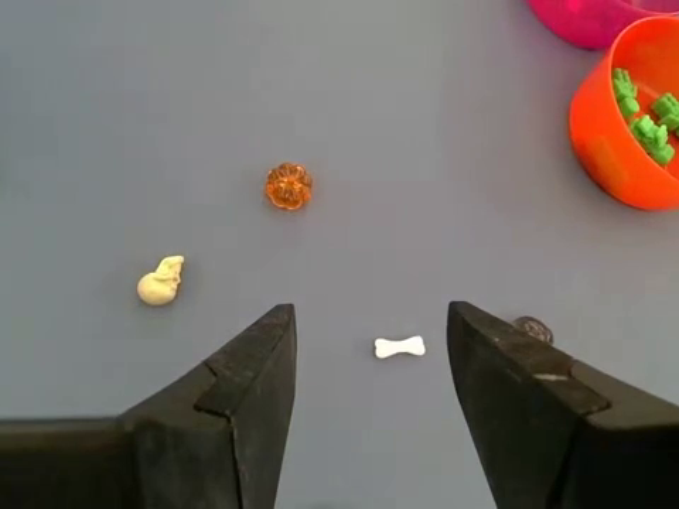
Looking at this photo, what's the depth of the cream skull?
Roughly 19.6 cm from the viewpoint.
quick q: the white bone under 10 cm from the cam?
nope
I'd like the distance from the camera to pixel (631, 267).
Around 27.5 cm.
Which object, pixel (597, 136) or pixel (623, 385), has more distance to the camera?
Pixel (597, 136) is the farther one.
